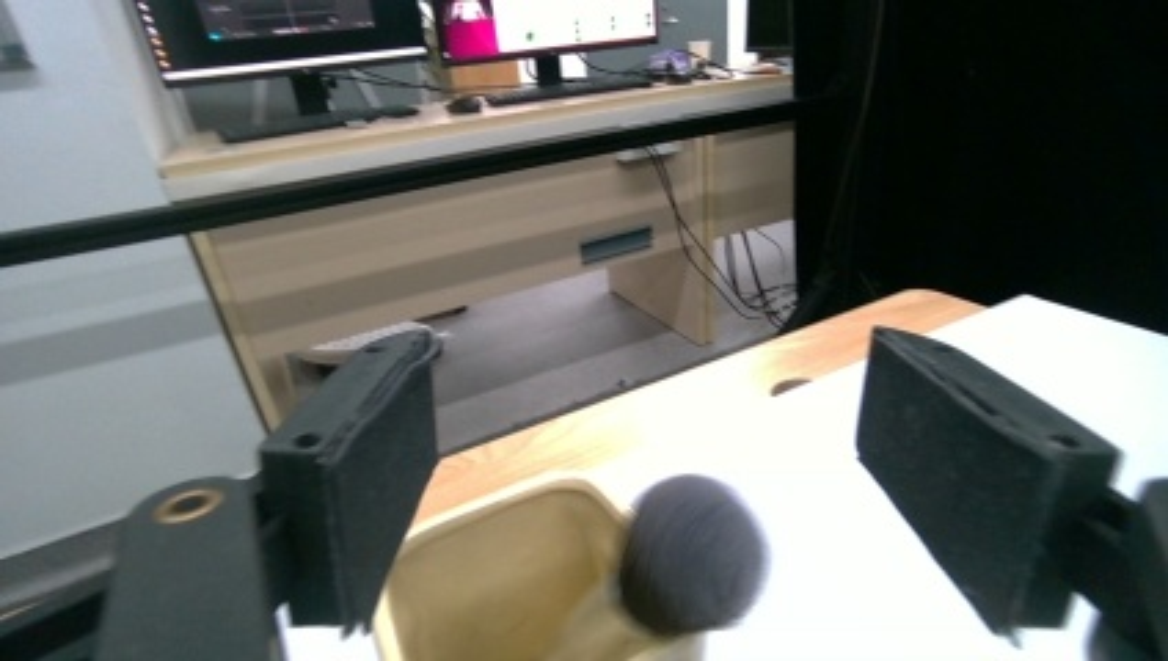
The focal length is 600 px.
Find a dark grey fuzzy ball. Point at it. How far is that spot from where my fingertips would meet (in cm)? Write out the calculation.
Where the fingertips would meet: pixel (636, 370), depth ~ 11.4 cm
Dark grey fuzzy ball: pixel (690, 552), depth ~ 12.9 cm
Ahead = object depth - fingertip depth = 12.9 - 11.4 = 1.5 cm
Right of the fingertips ~ 1.3 cm
Down from the fingertips ~ 4.1 cm
Distance = sqrt(ahead**2 + right**2 + down**2) = sqrt(1.5**2 + 1.3**2 + 4.1**2) = 4.6 cm
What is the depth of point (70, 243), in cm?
80.2
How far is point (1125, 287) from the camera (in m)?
1.087
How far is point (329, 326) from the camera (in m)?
1.321
